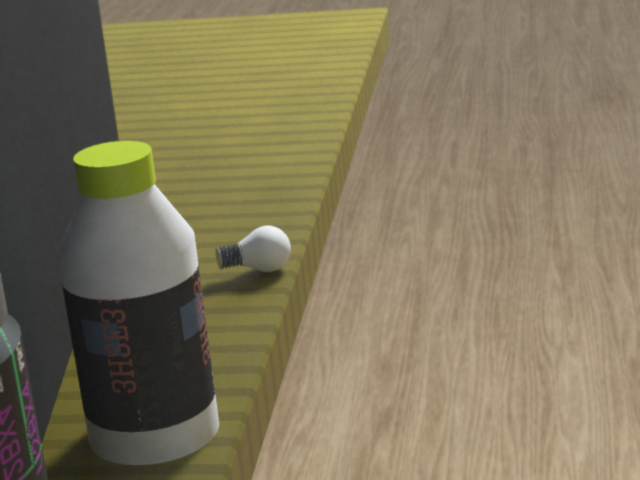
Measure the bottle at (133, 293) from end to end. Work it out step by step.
Actual size: about 12.9 cm
Opposite edges: (109, 142), (160, 462)
Apparent size = sqrt((160 - 109)^2 + (462 - 142)^2) = 324 px
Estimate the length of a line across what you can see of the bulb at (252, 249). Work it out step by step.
Actual size: about 3.8 cm
Opposite edges: (216, 249), (290, 249)
Apparent size = 290 - 216 = 74 px
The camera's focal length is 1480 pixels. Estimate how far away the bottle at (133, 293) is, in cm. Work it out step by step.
Depth = focal length * actual size / apparent size = 1480 * 12.9 / 324 = 58.9 cm
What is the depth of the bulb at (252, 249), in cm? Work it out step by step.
Depth = focal length * actual size / apparent size = 1480 * 3.8 / 74 = 76.0 cm
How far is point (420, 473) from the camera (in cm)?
204.5
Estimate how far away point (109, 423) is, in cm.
58.8
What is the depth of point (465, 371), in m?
2.313
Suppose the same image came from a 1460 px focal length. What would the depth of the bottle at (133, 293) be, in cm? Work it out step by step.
Depth = focal length * actual size / apparent size = 1460 * 12.9 / 324 = 58.1 cm
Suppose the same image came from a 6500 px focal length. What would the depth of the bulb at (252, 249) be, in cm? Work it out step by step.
Depth = focal length * actual size / apparent size = 6500 * 3.8 / 74 = 333.8 cm
